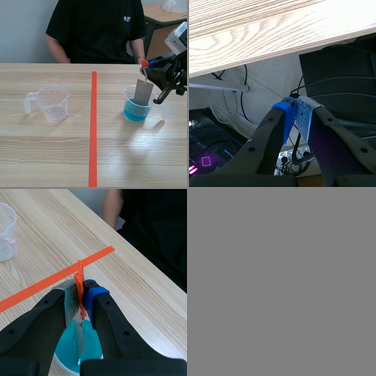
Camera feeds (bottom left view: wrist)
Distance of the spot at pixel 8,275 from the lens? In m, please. 0.309 m.
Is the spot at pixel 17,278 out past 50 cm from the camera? No.
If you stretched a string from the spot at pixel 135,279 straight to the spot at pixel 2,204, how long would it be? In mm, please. 325 mm.
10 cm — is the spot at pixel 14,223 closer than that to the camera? No.
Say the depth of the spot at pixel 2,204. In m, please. 0.289 m.
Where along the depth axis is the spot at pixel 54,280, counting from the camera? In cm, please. 32.7 cm.
